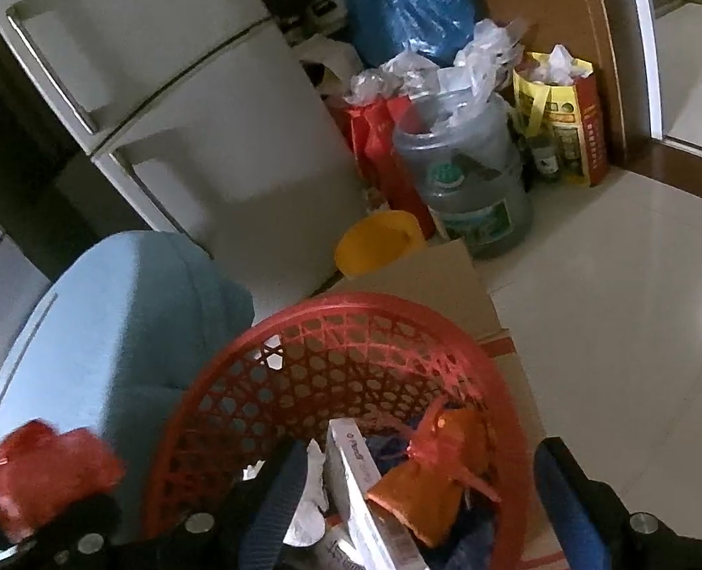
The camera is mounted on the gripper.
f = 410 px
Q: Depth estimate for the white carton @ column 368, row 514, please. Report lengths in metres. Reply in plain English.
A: Roughly 0.17 meters from the viewpoint.
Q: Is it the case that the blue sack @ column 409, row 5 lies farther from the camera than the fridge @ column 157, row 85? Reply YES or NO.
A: YES
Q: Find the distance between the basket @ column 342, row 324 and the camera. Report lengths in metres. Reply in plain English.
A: Around 0.26 meters.
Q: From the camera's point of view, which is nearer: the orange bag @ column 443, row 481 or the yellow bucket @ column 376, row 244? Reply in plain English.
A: The orange bag.
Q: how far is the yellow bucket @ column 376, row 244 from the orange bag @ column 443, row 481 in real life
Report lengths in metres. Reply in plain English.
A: About 0.78 meters apart.
